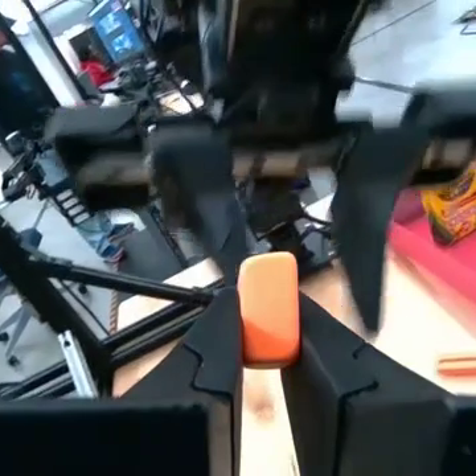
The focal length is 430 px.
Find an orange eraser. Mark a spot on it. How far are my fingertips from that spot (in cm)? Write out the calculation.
Where the fingertips would meet: at (263, 308), depth ≈ 10.9 cm
Orange eraser: at (267, 283), depth ≈ 8.7 cm
Ahead = object depth - fingertip depth = 8.7 - 10.9 = -2.2 cm
Right of the fingertips ≈ -0.1 cm
Down from the fingertips ≈ -0.9 cm
Straight-line distance = √(ahead² + right² + down²) = √((-2.2)² + (-0.1)² + (-0.9)²) = 2.4 cm
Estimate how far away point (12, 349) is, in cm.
270.4
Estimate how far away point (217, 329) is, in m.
0.081
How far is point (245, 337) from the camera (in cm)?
8.4
